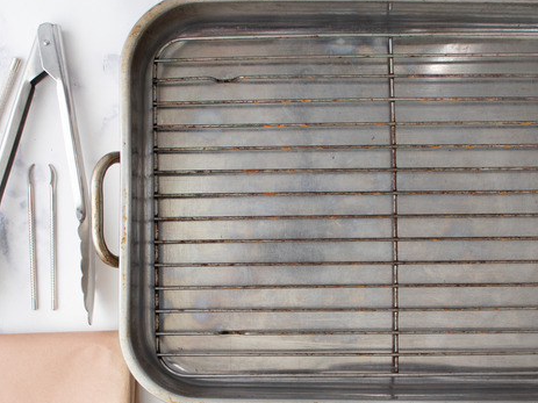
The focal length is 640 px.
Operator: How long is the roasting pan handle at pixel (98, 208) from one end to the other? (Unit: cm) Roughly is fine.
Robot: Approx. 7 cm
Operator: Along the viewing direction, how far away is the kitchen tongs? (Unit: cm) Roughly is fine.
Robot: Approx. 50 cm
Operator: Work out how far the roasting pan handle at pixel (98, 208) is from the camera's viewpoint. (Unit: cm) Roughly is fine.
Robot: Approx. 45 cm
